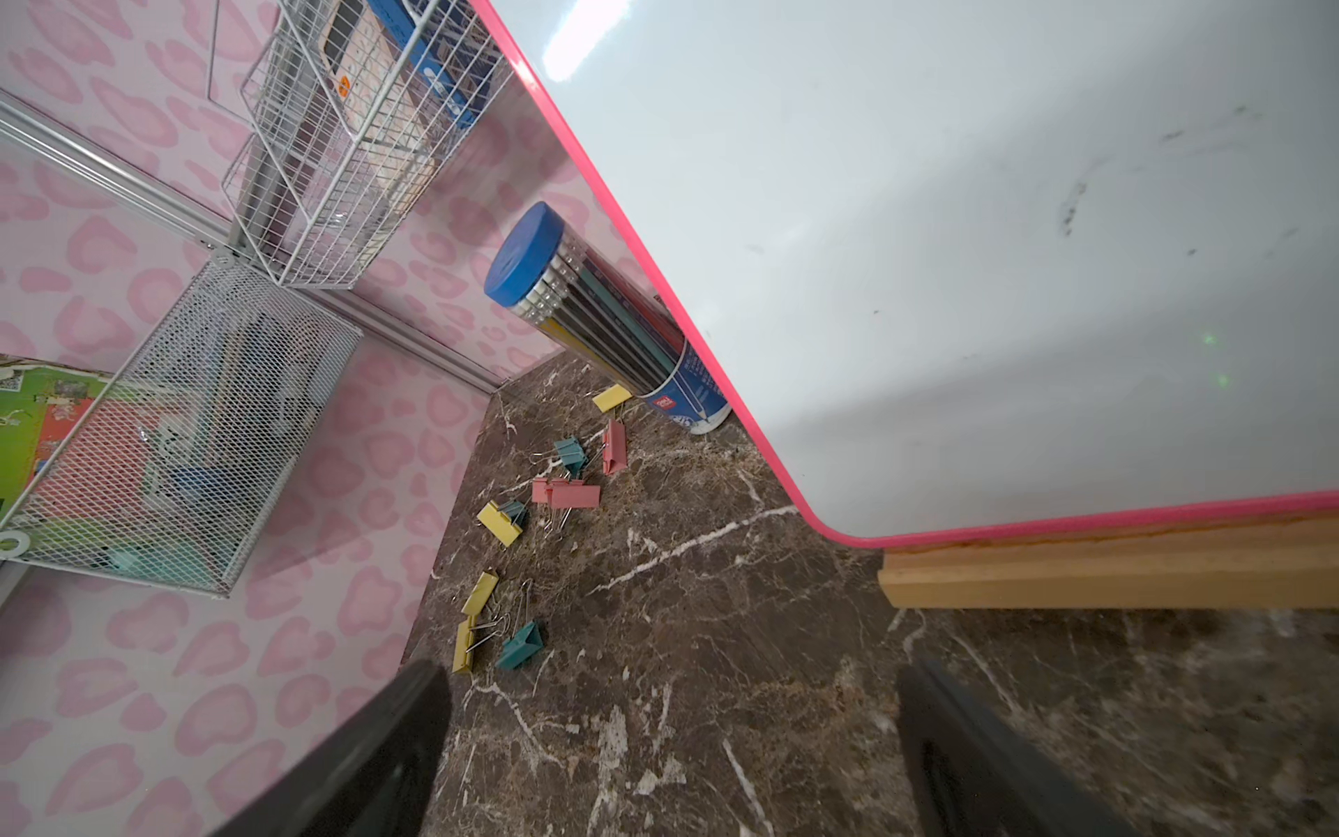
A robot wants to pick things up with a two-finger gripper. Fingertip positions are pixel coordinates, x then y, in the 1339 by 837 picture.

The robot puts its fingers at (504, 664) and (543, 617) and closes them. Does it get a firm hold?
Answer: Yes

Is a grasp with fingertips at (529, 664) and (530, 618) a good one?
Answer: Yes

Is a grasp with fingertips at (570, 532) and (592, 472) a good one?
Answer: Yes

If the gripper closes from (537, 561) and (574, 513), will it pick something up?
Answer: No

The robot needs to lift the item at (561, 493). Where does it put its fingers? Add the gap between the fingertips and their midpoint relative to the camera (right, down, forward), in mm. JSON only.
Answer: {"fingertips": [[561, 518], [575, 474]], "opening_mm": 46, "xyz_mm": [-101, 75, 494]}

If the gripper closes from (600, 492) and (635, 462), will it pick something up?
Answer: No

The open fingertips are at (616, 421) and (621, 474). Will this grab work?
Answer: Yes

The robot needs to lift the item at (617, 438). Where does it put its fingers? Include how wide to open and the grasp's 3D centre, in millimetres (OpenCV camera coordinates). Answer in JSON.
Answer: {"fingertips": [[616, 476], [624, 418]], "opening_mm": 65, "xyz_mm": [-46, 26, 490]}

